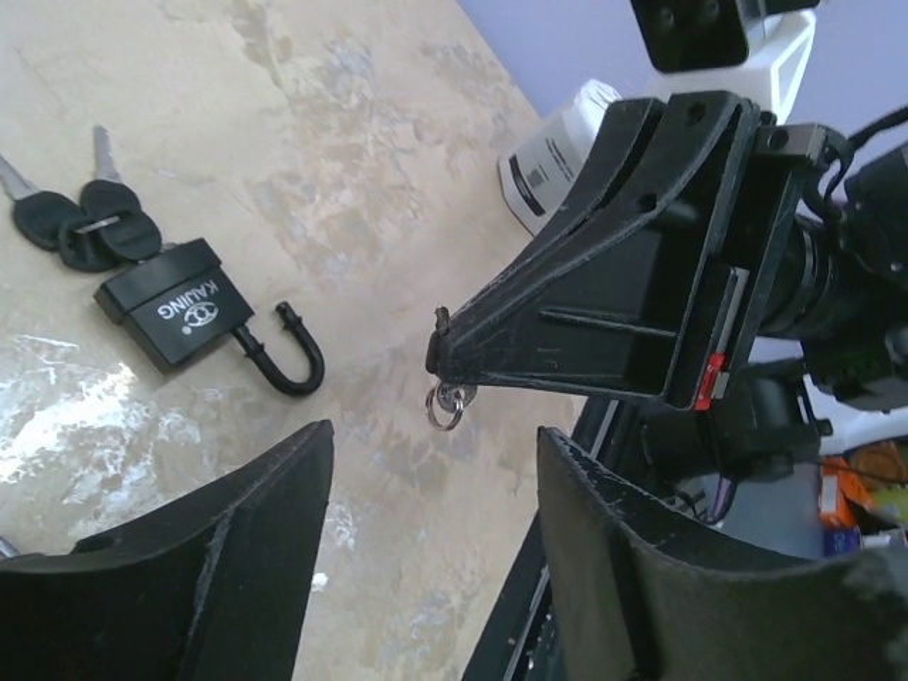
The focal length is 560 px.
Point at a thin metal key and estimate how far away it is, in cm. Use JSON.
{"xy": [39, 212], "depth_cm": 25.3}
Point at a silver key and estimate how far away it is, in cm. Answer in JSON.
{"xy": [105, 170], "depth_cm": 28.4}
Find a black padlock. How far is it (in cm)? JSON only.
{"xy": [175, 301], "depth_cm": 26.0}
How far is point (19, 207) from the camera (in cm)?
24.9
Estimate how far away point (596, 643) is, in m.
0.083
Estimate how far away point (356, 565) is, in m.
0.302
